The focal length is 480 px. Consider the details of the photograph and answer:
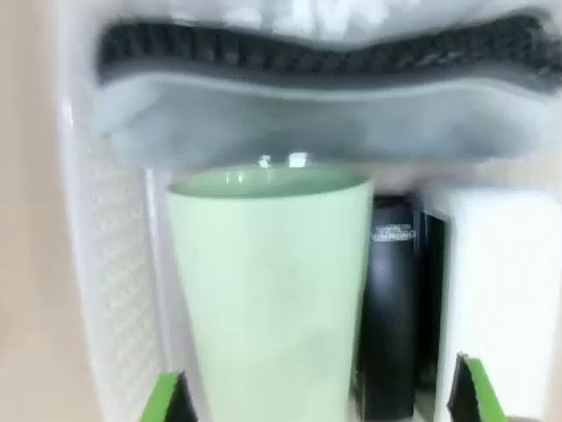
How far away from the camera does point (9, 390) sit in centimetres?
32.0

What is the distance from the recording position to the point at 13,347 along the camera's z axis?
33.2 cm

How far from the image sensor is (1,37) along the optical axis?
318 mm

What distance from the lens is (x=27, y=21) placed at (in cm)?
31.8

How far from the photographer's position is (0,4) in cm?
31.2

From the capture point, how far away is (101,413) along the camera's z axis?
1.116ft

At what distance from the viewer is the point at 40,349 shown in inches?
13.36

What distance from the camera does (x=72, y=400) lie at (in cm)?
33.6
